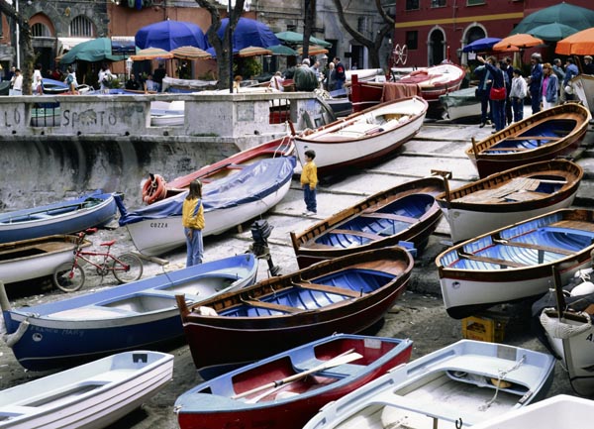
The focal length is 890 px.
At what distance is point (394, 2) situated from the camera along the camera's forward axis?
141 ft

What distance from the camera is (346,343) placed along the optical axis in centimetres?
938

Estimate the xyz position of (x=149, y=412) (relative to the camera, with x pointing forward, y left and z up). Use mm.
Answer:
(9438, 1557, -2097)

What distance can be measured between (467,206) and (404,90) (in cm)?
935

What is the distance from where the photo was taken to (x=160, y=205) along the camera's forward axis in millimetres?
14867

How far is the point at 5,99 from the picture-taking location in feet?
66.2

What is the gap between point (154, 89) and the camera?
2755 cm

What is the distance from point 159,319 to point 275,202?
6.00 m

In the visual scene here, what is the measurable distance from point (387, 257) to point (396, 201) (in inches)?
109

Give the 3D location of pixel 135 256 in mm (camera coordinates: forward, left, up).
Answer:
(14156, 2572, -661)

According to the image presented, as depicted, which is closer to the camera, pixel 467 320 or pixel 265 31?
pixel 467 320

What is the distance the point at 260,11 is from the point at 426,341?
30.0 metres

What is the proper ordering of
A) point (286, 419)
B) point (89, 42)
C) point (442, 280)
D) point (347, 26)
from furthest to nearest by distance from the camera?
point (347, 26) → point (89, 42) → point (442, 280) → point (286, 419)

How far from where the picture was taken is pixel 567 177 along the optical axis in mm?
13711

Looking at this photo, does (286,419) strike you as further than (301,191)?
No

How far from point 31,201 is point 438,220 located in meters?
10.7

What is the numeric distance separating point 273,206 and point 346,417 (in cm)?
938

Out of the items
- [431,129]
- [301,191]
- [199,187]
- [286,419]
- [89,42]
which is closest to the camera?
[286,419]

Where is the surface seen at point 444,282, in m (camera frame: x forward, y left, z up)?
(10.12, -1.67, -0.78)

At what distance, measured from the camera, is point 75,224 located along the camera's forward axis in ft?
52.5

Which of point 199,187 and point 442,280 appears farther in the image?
point 199,187

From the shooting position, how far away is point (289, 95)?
19344 mm

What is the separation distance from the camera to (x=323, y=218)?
51.2 feet
